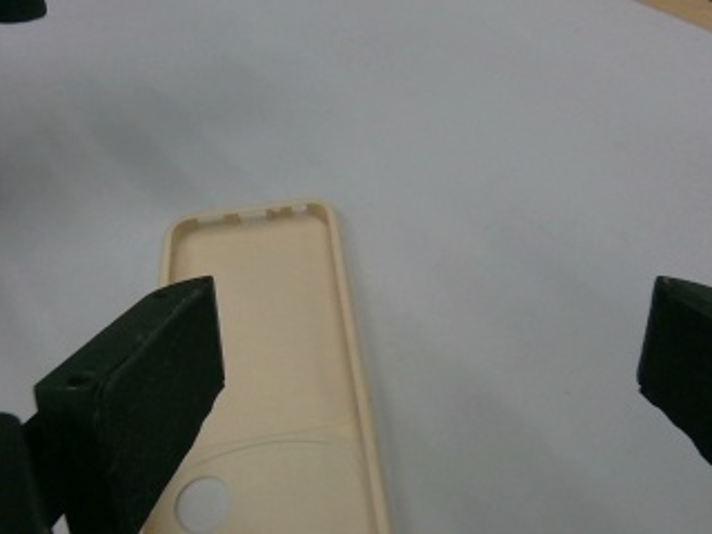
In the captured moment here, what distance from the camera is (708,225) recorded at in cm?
23.0

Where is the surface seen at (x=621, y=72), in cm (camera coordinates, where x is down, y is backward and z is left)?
(-13.0, -31.1, -17.8)

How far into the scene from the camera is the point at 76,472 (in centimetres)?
6.3

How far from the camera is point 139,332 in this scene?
0.073 meters

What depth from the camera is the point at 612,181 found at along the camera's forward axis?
0.252 m

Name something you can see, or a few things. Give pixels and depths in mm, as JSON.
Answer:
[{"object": "case", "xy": [283, 334], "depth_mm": 206}]

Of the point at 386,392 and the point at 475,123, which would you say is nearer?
the point at 386,392

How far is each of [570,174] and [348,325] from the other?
15.1cm

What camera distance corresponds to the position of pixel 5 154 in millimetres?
283

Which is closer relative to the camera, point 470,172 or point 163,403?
point 163,403

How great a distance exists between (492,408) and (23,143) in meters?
0.293

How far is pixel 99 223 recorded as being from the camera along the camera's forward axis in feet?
0.815

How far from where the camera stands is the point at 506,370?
19.2 cm

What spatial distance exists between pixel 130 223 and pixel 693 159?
30.5 centimetres

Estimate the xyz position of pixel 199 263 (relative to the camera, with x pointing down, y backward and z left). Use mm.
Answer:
(-2, -230, 73)

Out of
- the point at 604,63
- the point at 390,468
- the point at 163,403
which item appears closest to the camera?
the point at 163,403

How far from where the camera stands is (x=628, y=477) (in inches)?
6.53

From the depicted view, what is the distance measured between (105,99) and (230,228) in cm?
14.4
